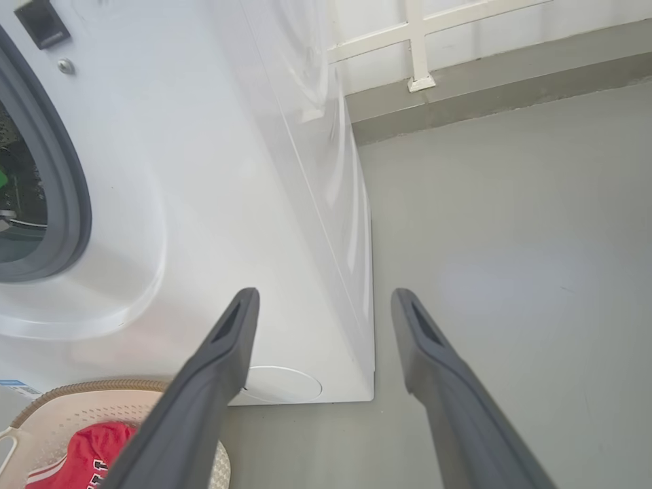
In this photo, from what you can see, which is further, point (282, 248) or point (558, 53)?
point (558, 53)

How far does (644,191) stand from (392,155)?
42.8 cm

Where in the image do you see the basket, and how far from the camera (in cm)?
[63,415], 38.7 cm

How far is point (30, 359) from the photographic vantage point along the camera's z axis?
1.199 feet

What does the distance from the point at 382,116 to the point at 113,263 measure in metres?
0.652

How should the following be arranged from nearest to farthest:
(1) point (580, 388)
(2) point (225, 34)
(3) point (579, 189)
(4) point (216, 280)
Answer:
(2) point (225, 34) → (4) point (216, 280) → (1) point (580, 388) → (3) point (579, 189)

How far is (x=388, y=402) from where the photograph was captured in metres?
0.387

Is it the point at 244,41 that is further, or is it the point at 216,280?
the point at 216,280

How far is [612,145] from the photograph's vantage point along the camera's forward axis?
577mm

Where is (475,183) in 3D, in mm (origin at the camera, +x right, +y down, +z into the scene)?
(269, -110, 612)

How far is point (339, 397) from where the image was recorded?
379mm

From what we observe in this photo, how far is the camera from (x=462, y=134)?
724mm

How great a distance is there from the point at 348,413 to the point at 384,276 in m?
0.213

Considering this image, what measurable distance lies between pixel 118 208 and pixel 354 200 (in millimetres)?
286

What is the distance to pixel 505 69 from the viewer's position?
2.455 ft

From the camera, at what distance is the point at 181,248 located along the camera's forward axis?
0.221 metres

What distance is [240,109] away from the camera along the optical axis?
15.5cm

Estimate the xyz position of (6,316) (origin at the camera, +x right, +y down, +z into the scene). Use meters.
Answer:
(-0.337, 0.077, 0.330)
